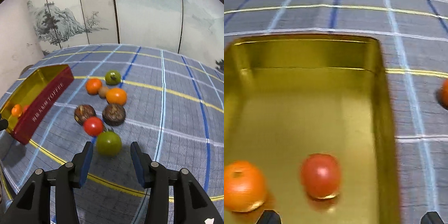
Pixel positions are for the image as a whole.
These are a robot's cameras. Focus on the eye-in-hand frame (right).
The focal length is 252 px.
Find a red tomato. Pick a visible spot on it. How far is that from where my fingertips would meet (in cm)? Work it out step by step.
Where the fingertips would meet: at (348, 213), depth: about 13.1 cm
Red tomato: at (321, 175), depth: about 18.0 cm
Forward = object depth - fingertip depth = 18.0 - 13.1 = 4.9 cm
Right of the fingertips: about -2.0 cm
Down from the fingertips: about -1.5 cm
Straight-line distance = sqrt(forward^2 + right^2 + down^2) = sqrt(4.9^2 + (-2.0)^2 + (-1.5)^2) = 5.5 cm
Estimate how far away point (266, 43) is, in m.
0.262
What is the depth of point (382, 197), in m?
0.201
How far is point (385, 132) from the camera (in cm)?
21.9
